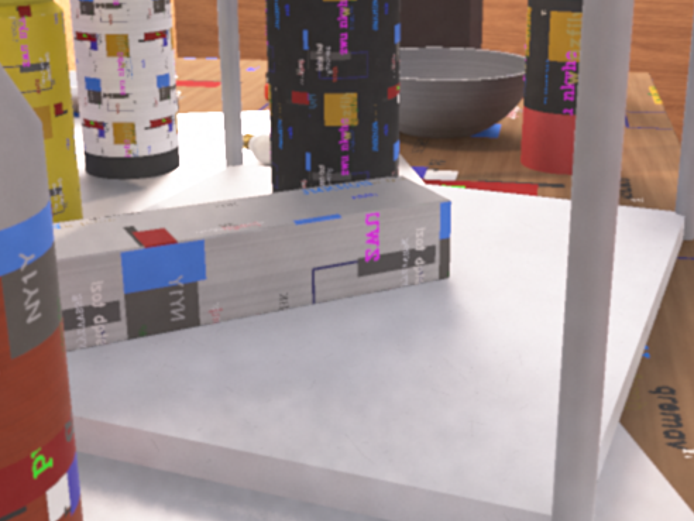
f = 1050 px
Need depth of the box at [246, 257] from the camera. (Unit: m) 0.424
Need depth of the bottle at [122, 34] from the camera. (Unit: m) 0.646
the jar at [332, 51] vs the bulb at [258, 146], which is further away bulb
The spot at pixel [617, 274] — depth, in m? 0.475
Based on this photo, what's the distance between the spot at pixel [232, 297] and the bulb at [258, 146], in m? 0.288
